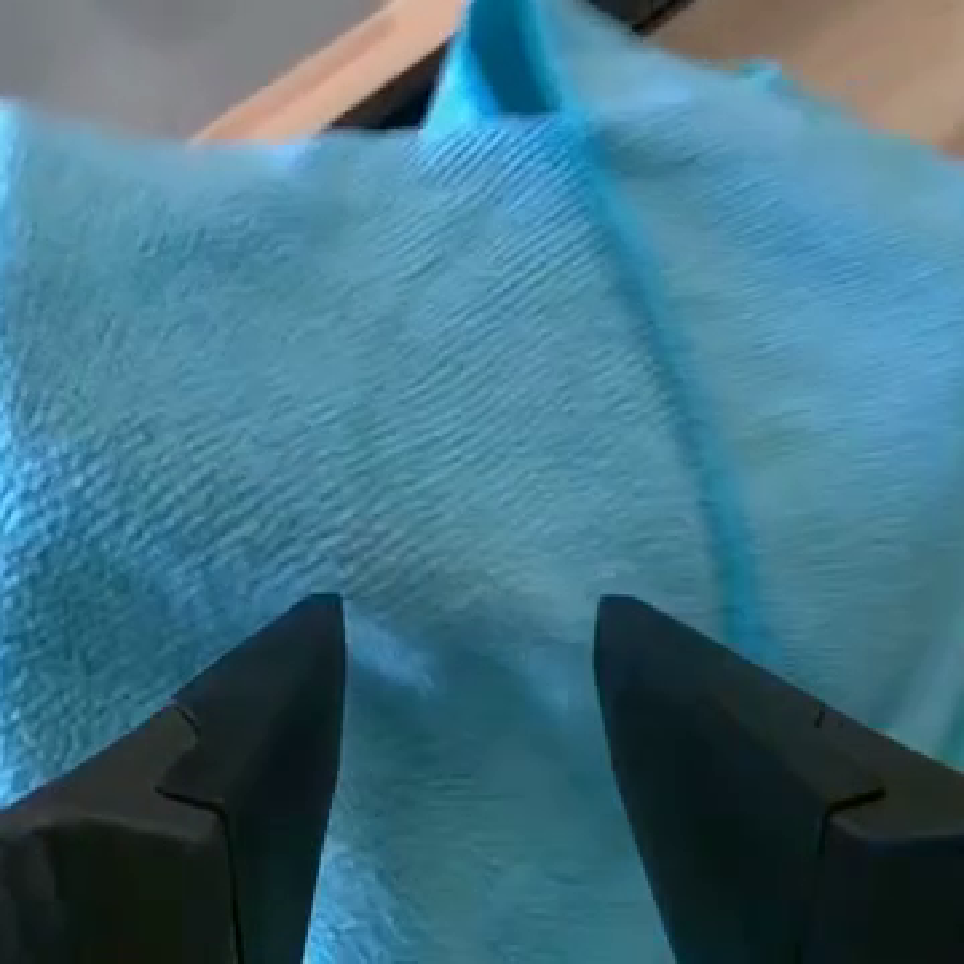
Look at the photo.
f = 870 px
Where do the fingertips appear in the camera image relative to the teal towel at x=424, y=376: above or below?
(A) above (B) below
B
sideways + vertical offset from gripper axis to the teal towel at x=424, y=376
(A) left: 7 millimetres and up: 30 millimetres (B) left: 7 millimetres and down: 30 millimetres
A
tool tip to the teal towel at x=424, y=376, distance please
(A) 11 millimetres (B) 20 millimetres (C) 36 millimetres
C
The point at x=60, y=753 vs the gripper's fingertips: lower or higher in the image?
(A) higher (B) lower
B
